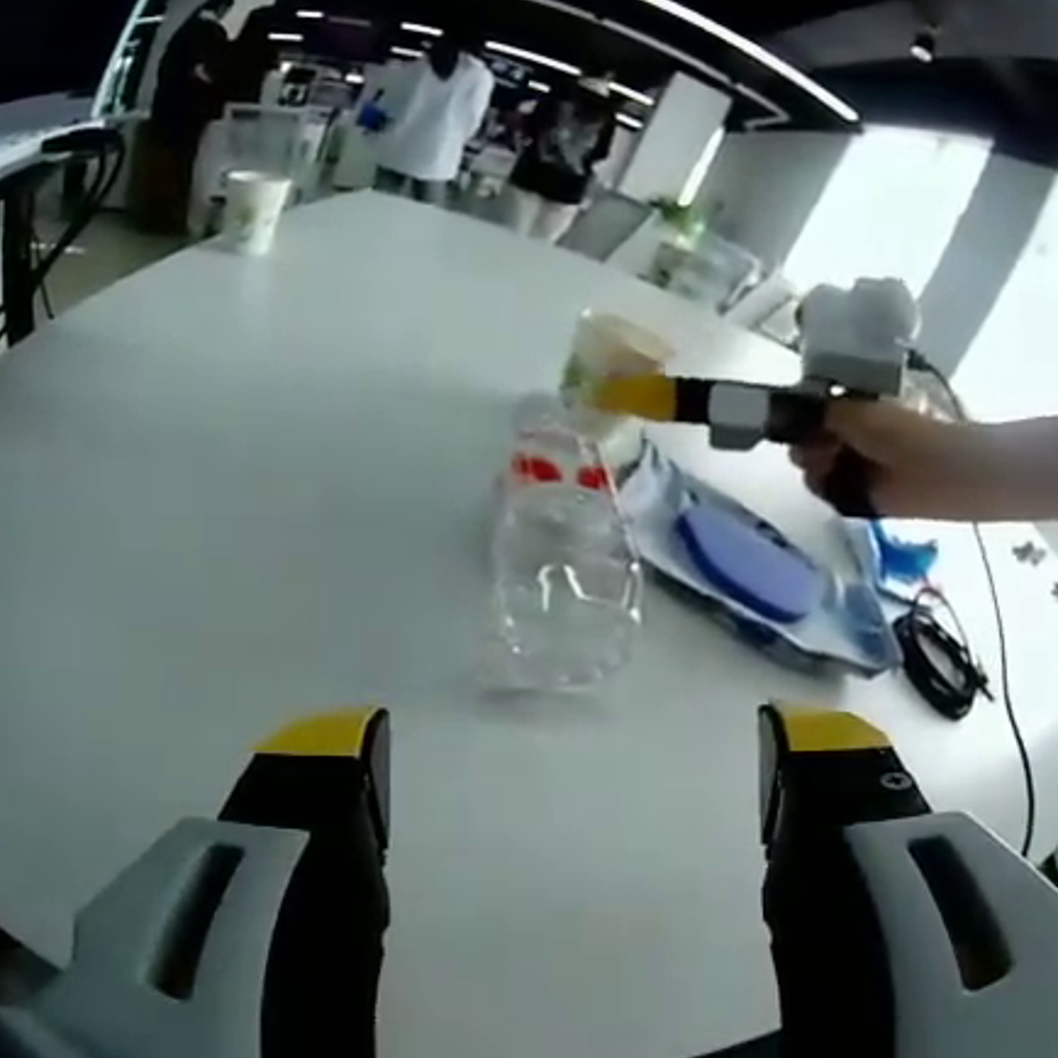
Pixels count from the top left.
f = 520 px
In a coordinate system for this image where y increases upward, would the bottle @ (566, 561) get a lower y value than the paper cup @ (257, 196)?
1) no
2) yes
2
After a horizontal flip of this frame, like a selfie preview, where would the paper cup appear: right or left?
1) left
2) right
2
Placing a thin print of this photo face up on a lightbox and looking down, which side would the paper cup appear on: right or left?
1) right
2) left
2
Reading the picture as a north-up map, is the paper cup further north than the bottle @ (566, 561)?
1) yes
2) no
1
